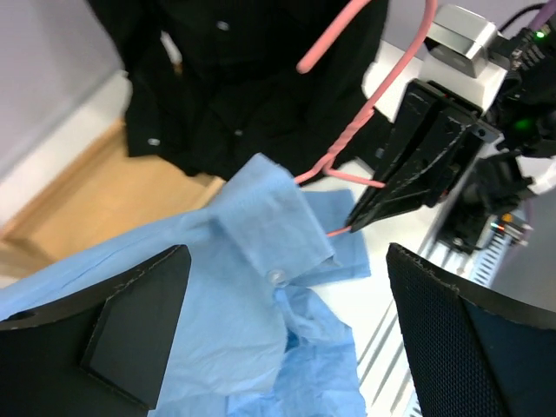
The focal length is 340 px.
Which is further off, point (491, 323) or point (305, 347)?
Point (305, 347).
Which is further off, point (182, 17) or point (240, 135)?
Point (240, 135).
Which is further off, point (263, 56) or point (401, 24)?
Point (401, 24).
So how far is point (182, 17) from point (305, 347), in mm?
517 mm.
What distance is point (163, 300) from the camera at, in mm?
120 mm.
